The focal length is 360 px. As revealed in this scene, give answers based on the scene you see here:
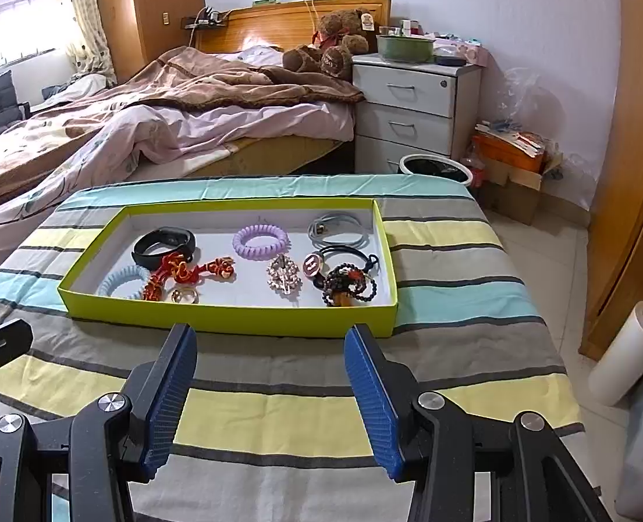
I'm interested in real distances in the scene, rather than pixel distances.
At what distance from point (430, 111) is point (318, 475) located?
1.177m

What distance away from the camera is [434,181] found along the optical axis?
0.455 metres

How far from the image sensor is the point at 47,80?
1915 mm

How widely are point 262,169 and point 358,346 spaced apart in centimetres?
102.3

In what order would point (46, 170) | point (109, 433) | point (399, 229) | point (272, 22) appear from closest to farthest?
point (109, 433)
point (399, 229)
point (46, 170)
point (272, 22)

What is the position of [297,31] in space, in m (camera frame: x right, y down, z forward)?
(-0.088, -1.231, 1.639)

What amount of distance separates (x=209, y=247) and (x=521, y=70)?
58.13 inches

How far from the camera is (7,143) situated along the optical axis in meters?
1.054

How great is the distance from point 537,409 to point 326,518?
0.155 meters

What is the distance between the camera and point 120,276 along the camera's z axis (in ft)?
0.989

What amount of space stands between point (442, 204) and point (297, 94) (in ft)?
2.936

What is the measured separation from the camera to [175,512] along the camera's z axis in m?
0.151

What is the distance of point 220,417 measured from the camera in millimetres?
206

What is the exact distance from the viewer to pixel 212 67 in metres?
1.642

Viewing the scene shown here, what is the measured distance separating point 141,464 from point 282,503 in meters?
0.137

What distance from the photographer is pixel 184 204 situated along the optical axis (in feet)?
1.199

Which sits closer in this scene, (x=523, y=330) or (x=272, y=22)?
(x=523, y=330)

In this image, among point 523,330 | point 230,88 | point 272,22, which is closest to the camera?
point 523,330

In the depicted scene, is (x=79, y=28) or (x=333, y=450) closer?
(x=333, y=450)

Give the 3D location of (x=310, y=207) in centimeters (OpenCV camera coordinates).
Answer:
(-1.1, -5.5, 36.5)

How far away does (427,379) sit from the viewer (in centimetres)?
22.7

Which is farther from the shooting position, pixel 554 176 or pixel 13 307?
pixel 554 176

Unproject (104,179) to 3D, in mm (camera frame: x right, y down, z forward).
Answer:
(-474, -179, 670)
